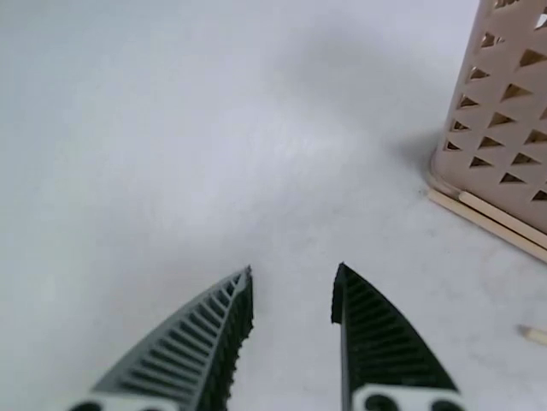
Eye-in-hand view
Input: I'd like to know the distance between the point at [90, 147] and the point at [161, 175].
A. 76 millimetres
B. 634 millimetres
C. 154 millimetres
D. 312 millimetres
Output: A
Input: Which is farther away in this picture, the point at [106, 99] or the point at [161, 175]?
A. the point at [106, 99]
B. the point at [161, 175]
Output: A
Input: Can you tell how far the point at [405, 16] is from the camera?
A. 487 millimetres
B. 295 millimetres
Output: B
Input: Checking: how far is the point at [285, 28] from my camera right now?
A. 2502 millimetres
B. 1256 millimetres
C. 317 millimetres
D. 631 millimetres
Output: C
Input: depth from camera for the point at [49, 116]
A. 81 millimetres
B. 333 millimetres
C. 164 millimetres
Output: B
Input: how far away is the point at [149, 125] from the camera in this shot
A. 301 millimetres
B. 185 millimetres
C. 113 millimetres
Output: A
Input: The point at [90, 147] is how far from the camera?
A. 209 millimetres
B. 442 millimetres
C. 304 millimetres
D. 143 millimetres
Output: C
